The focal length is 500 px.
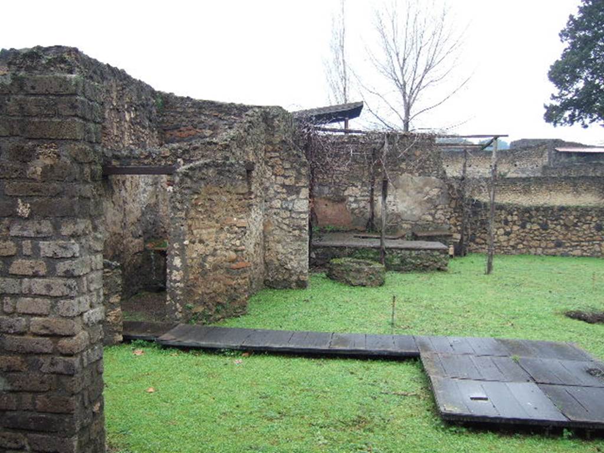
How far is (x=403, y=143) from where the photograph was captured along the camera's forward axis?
46.6 feet

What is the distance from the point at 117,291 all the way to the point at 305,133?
6.12 m

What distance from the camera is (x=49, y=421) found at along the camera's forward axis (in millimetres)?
3199

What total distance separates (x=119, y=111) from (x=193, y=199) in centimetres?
292

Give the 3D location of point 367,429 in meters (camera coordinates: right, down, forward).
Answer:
(0.55, 1.69, 4.16)

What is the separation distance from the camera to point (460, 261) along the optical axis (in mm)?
13359

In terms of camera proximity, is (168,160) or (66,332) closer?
(66,332)

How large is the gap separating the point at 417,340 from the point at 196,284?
2994 mm

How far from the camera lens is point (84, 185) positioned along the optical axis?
3238mm

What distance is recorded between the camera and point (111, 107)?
809 centimetres

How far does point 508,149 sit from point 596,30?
7.19 meters

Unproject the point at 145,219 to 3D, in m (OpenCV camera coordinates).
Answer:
(-2.74, -0.12, 8.73)

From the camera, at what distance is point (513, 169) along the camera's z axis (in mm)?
26984

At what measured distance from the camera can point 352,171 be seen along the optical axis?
14.0m

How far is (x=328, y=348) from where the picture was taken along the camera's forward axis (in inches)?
229

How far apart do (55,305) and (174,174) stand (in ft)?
11.2

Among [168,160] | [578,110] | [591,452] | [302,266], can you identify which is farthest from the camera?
[578,110]

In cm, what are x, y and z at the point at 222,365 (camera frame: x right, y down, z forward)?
(-88, 153, 551)

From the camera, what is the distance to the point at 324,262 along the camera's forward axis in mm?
11438

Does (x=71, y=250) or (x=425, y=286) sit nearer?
(x=71, y=250)

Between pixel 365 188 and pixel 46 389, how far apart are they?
11560 mm

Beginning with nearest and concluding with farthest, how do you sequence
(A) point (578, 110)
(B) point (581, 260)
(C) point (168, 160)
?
(C) point (168, 160) < (B) point (581, 260) < (A) point (578, 110)

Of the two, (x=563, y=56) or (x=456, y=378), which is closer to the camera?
(x=456, y=378)
